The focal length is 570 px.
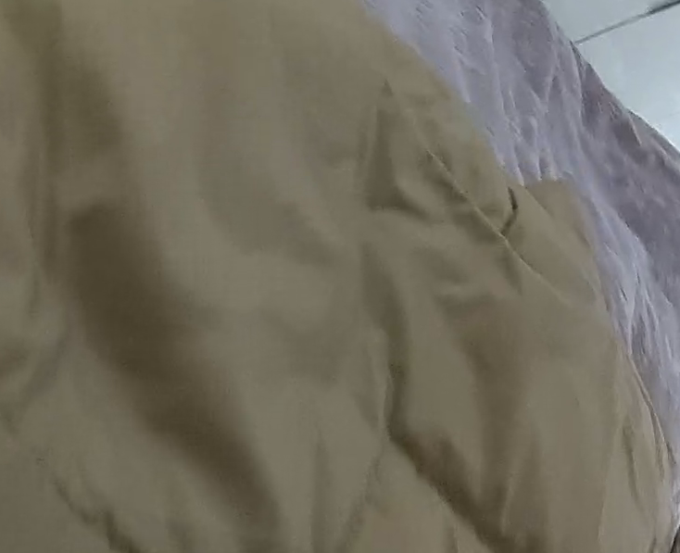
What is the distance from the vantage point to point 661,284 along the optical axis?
66.1 centimetres

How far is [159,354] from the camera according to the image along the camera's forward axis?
0.081 meters

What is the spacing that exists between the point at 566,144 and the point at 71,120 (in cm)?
63.1

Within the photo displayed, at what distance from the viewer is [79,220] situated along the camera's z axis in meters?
0.080

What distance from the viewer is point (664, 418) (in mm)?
610

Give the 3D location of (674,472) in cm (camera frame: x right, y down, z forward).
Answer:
(45.8, 22.0, 64.0)

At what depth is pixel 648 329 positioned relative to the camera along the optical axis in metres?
0.599

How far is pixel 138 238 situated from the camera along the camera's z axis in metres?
0.082

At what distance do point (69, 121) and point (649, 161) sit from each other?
79.7cm

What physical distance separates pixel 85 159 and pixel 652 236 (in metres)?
0.747

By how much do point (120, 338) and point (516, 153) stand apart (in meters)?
0.412

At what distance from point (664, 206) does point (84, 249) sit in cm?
78.6

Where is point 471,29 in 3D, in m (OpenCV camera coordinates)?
(0.120, -0.220, 0.462)

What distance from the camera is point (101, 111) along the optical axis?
85 millimetres

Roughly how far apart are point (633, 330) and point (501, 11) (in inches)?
14.20

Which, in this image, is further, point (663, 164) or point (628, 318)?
point (663, 164)

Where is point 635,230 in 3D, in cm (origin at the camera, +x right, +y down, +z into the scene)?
(38.0, -8.0, 67.3)

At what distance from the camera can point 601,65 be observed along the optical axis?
71.25 inches

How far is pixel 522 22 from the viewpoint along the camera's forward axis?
0.594 meters
